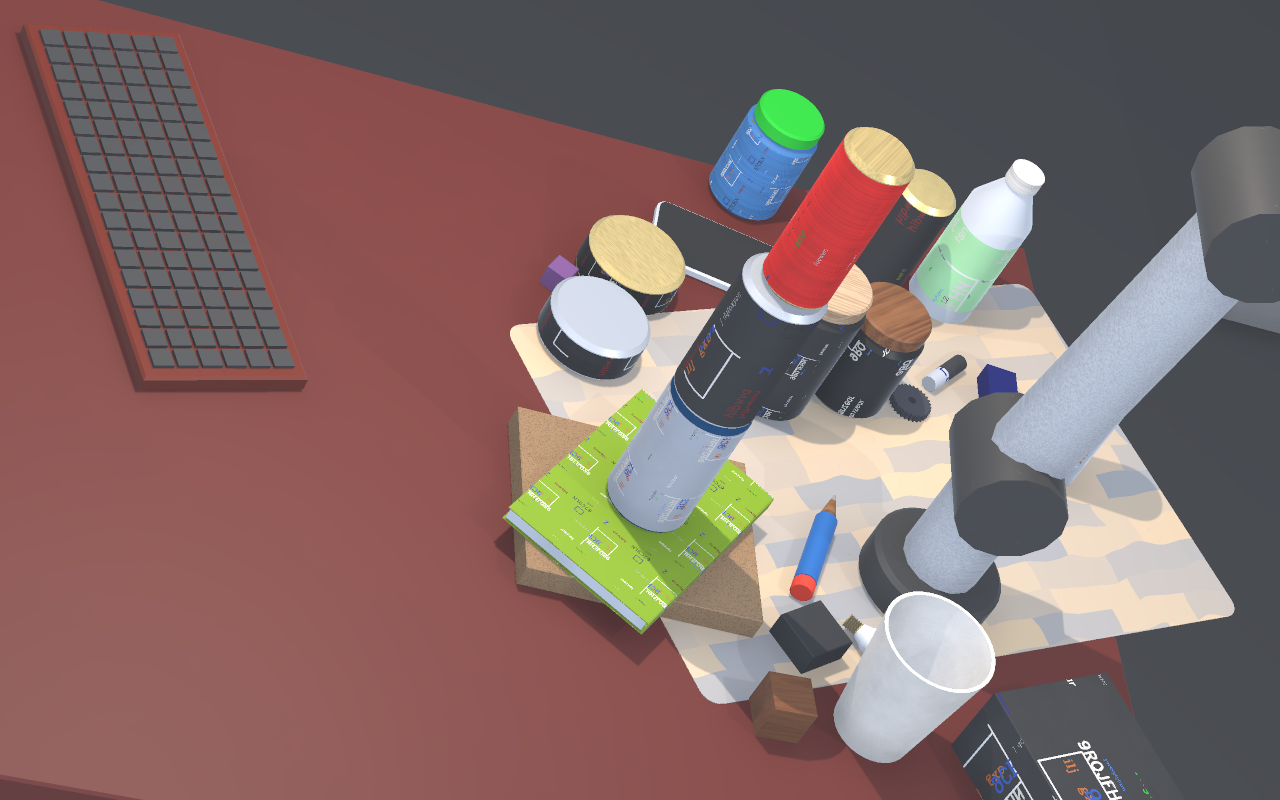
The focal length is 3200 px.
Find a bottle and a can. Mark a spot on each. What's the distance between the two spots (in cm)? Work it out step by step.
Bottle: pixel (977, 244), depth ≈ 266.7 cm
Can: pixel (593, 327), depth ≈ 248.0 cm
Difference in the image plane ≈ 32.6 cm
Depth difference = 266.7 − 248.0 = 18.7 cm
Total distance = √(difference in the image plane² + depth difference²) = √(32.6² + 18.7²) = 37.6 cm
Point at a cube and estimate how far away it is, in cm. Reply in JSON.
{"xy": [557, 272], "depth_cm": 253.0}
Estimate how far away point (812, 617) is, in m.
2.39
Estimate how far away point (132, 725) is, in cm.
208.9
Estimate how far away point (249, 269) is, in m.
2.39
